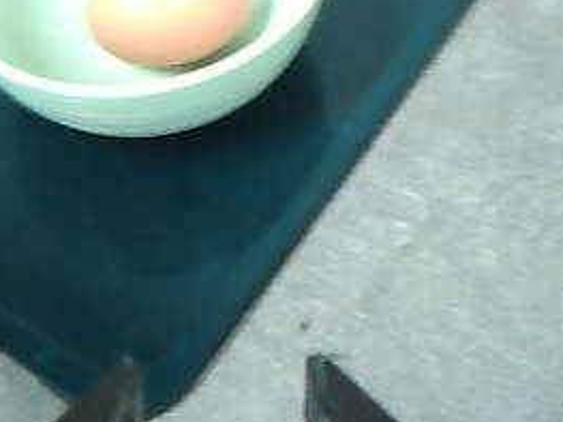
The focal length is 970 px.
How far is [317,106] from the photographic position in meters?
0.349

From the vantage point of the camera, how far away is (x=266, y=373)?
0.302 meters

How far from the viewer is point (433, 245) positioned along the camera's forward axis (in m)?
0.324

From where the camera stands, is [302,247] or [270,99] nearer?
[302,247]

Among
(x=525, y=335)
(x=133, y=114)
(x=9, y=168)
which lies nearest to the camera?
(x=133, y=114)

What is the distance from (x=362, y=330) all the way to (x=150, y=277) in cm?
7.0

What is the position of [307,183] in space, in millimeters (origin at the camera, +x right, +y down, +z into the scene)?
(9, -10, 330)

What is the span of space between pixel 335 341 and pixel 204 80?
9.2 cm

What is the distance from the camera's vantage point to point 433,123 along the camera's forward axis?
0.349 m

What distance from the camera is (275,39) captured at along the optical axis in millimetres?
290

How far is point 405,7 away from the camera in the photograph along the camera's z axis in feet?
1.223

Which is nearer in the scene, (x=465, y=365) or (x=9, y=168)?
(x=465, y=365)

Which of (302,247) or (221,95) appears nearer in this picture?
(221,95)

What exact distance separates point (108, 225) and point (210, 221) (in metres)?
0.035

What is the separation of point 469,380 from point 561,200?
0.073 meters

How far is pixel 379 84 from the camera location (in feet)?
1.143

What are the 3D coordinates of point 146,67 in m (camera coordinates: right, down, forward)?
(-0.047, -0.051, 0.336)

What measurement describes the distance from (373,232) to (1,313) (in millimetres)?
124

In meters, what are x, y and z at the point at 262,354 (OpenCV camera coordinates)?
(-0.006, 0.045, 0.306)

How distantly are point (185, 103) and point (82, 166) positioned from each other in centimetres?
6.7

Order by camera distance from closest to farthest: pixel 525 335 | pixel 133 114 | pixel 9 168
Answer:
pixel 133 114
pixel 525 335
pixel 9 168

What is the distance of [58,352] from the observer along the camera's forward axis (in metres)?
0.298

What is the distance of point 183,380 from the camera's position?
0.969 feet
